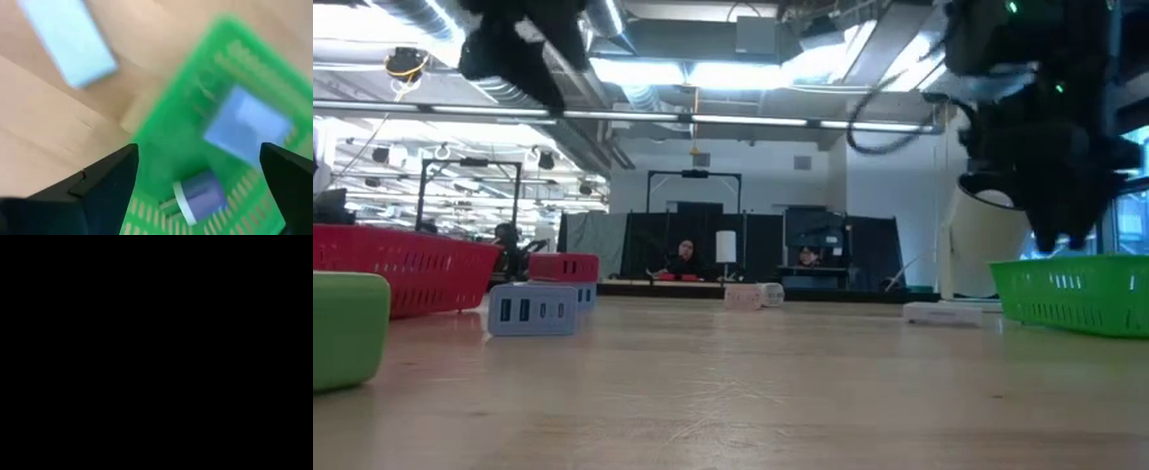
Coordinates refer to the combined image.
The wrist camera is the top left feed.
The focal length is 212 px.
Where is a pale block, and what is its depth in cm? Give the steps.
Pixel: (69, 39)
Endpoints: (45, 48), (92, 19)
Size in the image = sqrt((92 - 45)**2 + (48 - 19)**2) = 55 px
Real size ~ 3.6 cm
Distance from the camera = focal length * real size / size in the image = 212 * 3.6 / 55 = 13.9 cm
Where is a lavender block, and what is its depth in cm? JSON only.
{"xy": [248, 124], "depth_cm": 14.7}
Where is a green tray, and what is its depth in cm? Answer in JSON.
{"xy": [171, 143], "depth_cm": 17.4}
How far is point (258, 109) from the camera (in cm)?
14.5
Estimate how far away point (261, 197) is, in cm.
15.7
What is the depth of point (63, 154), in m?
0.17
